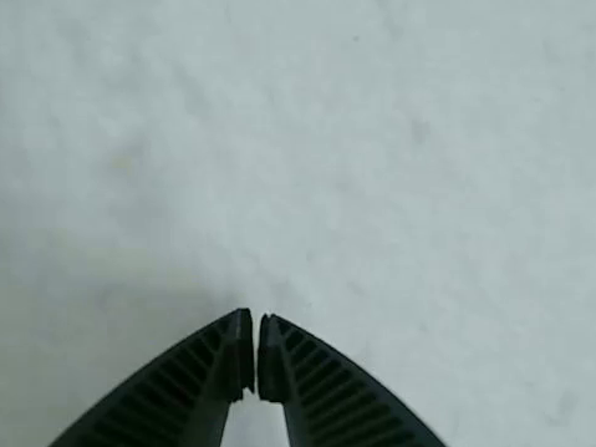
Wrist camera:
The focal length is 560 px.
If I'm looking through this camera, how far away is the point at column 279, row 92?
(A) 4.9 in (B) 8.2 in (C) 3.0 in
A
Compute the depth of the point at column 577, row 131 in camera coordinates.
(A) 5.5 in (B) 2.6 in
A
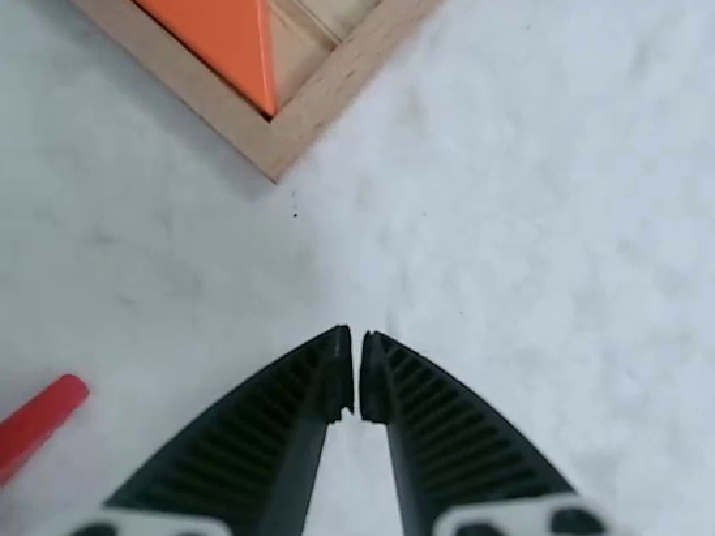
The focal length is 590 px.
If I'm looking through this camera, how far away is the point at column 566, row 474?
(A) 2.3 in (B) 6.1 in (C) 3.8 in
B
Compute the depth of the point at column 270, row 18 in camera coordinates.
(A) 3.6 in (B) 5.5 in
B
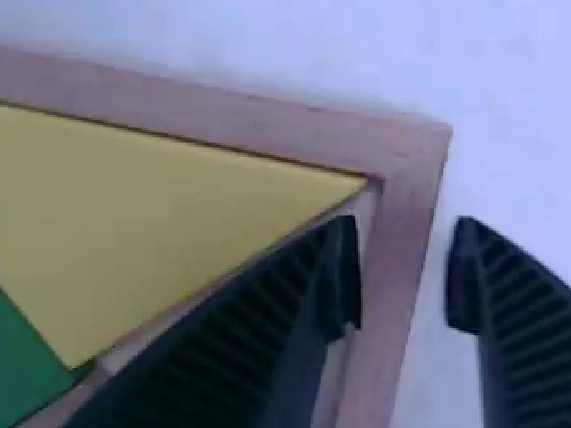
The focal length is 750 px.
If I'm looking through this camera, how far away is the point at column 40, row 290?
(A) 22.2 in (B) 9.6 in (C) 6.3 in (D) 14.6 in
C
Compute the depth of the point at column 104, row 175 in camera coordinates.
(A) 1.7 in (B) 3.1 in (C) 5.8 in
C
